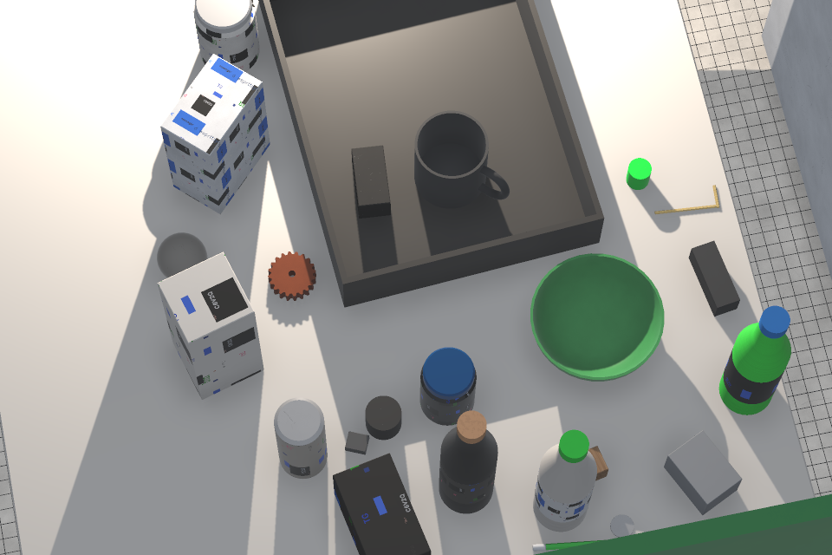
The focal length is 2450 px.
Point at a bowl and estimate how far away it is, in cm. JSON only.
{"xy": [597, 316], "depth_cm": 275.2}
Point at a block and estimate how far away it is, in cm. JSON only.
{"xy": [714, 278], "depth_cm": 274.1}
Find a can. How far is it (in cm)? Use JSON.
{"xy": [301, 437], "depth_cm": 256.4}
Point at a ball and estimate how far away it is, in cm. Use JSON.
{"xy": [179, 253], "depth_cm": 271.9}
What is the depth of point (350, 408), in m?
2.716
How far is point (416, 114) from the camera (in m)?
2.840
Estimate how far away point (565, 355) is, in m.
2.730
